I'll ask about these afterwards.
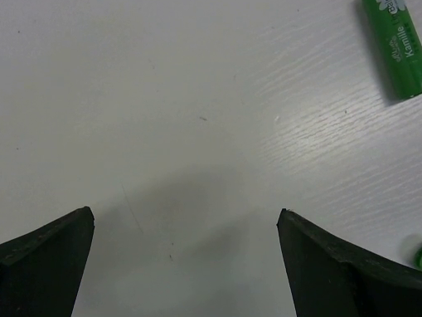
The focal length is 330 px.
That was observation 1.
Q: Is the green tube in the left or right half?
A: Right
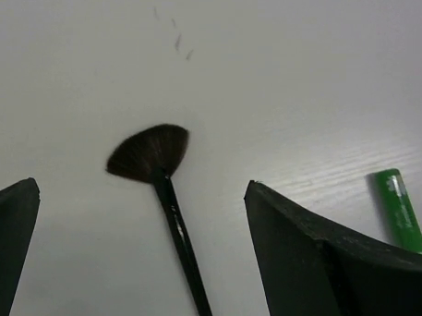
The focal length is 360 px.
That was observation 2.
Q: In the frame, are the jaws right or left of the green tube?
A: Left
